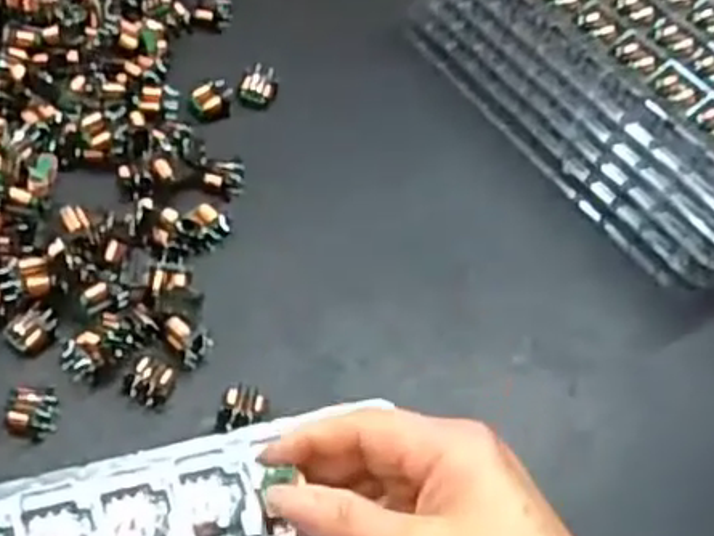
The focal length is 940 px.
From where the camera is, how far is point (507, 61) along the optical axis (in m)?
0.58

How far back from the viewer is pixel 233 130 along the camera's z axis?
1.752ft

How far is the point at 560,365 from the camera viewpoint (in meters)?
0.50

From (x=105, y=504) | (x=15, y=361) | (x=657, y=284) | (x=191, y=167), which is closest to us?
(x=105, y=504)

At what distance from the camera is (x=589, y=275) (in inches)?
21.50

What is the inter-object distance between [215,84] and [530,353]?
22.9 cm

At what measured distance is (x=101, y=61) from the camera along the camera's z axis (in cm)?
52.1

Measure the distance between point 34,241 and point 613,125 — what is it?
31.5 cm

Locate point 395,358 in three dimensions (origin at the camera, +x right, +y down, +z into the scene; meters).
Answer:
(0.018, 0.044, 0.471)

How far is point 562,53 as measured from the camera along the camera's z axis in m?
0.55

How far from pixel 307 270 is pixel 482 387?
0.10 metres

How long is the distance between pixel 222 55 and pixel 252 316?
19.1 centimetres

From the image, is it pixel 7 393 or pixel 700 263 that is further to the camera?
pixel 700 263

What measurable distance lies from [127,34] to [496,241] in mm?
240

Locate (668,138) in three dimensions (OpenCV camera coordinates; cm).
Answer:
(15.7, -6.7, 51.8)

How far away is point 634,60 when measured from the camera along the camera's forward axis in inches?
21.36

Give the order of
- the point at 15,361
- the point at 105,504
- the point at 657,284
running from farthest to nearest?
the point at 657,284 → the point at 15,361 → the point at 105,504

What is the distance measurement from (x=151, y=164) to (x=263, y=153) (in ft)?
0.23

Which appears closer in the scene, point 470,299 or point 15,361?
point 15,361

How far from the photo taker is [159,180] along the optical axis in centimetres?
48.6

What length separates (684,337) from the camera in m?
0.54

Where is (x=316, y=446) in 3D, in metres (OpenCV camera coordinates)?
(-0.015, 0.064, 0.338)

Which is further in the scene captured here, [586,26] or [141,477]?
[586,26]
